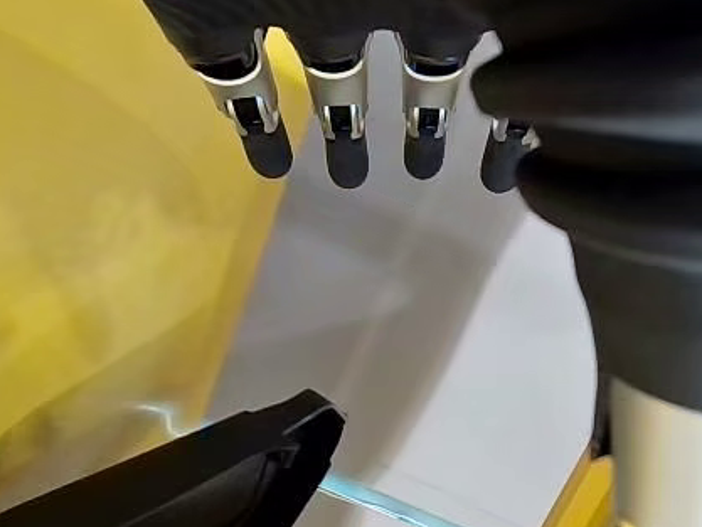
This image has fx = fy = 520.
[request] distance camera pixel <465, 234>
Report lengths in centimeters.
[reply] Approx. 54.4 centimeters
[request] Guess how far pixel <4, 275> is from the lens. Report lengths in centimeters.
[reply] Approx. 17.7 centimeters
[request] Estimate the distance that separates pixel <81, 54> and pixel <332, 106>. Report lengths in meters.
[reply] Approx. 0.083 meters
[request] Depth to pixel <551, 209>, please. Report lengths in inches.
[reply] Approx. 2.4 inches
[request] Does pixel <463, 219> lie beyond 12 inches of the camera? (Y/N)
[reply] Y
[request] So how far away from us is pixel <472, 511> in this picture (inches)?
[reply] Approx. 23.7 inches
